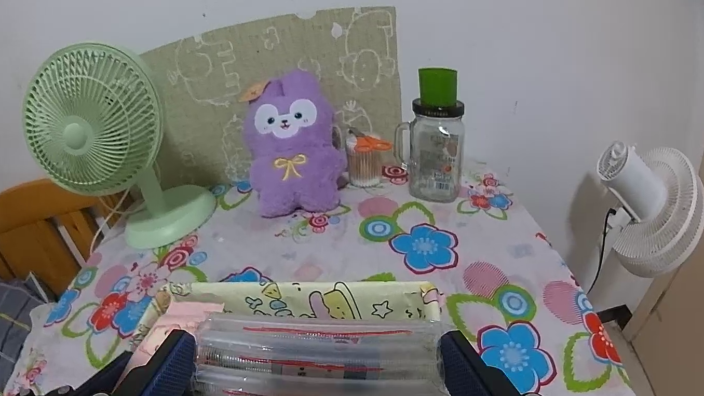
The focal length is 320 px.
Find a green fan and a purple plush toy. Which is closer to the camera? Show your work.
Green fan: pixel (92, 102), depth ≈ 27.2 cm
Purple plush toy: pixel (297, 167), depth ≈ 42.2 cm
Depths: 27.2 < 42.2
Closer to the camera: green fan
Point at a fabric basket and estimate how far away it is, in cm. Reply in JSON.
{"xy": [392, 301], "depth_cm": 19.7}
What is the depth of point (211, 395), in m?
0.102
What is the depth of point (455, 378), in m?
0.093
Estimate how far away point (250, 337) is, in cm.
11.3
